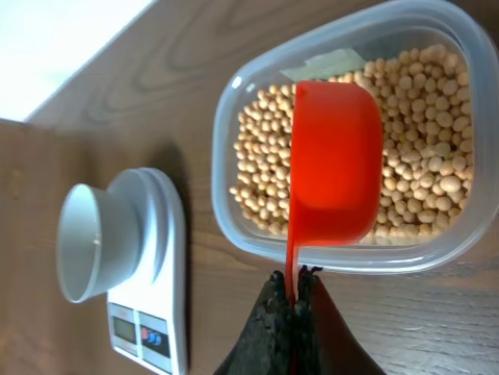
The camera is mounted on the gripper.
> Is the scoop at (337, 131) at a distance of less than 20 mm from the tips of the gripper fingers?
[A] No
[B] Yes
[A] No
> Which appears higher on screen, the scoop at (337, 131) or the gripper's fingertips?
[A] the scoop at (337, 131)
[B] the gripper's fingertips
[A] the scoop at (337, 131)
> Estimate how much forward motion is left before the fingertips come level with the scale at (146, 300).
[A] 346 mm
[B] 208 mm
[B] 208 mm
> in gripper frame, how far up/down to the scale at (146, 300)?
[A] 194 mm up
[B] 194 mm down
[B] 194 mm down
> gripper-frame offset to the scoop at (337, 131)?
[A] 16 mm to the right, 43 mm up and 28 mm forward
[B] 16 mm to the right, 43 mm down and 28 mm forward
[A] 16 mm to the right, 43 mm up and 28 mm forward
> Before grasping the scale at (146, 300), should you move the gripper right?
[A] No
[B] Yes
[A] No
